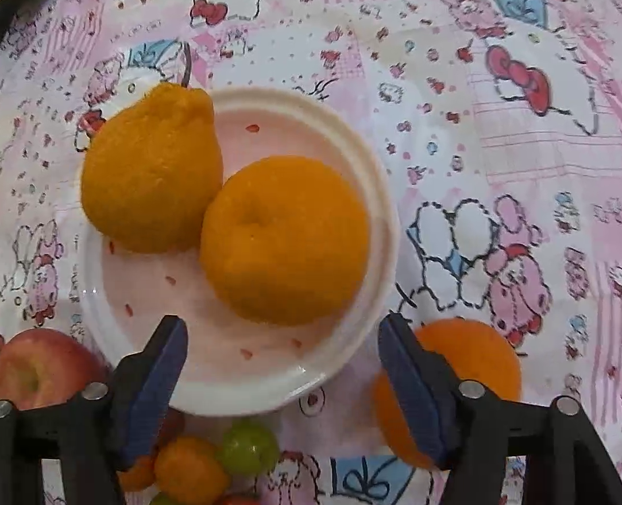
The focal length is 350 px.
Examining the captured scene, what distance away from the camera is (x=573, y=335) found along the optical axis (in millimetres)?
158

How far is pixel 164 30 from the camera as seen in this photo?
267 millimetres

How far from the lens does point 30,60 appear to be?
0.921 ft

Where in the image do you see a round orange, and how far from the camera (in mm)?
(285, 240), 141 mm

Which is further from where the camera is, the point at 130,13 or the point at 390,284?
the point at 130,13

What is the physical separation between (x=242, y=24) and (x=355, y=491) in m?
0.355

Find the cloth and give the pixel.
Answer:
(583,20)

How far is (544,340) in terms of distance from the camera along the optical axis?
16.4cm

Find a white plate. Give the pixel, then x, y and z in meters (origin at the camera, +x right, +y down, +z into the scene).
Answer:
(383, 216), at (0.038, -0.018, 0.181)

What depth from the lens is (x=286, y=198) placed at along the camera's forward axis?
142mm

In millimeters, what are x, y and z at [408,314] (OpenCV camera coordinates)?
(54, 35, 189)

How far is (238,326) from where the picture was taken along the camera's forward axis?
0.663 feet

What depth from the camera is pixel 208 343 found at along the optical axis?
0.202m

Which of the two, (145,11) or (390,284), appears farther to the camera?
(145,11)

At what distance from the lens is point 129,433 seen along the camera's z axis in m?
0.065

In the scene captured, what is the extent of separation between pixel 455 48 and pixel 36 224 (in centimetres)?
36.3

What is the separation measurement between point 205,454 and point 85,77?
0.348 metres

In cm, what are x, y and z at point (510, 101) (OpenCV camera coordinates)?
(13.4, -9.6, 19.1)

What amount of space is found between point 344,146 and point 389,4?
5.80 inches

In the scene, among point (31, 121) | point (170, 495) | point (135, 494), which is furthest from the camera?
point (31, 121)
